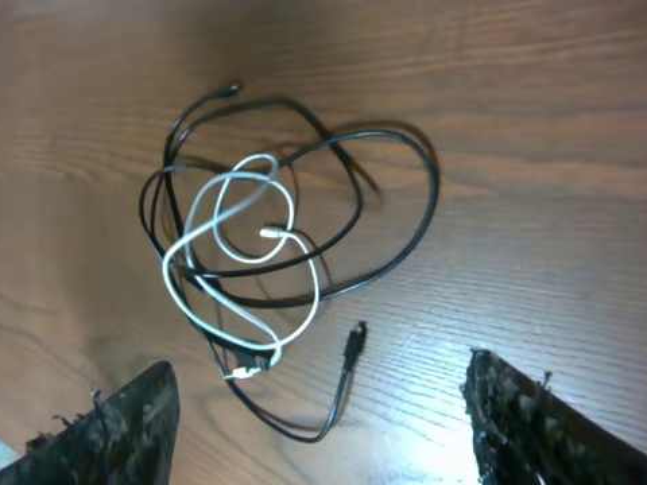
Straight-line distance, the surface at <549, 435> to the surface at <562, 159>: 22.5 centimetres.
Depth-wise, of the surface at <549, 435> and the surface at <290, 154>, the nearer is the surface at <549, 435>.
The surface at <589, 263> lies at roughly 24.7 centimetres from the camera.
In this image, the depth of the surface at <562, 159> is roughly 25.0 centimetres.
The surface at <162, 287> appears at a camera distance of 45.3 centimetres.
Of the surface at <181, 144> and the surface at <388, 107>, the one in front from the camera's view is the surface at <388, 107>.
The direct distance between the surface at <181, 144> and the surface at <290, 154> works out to 13.3 centimetres.
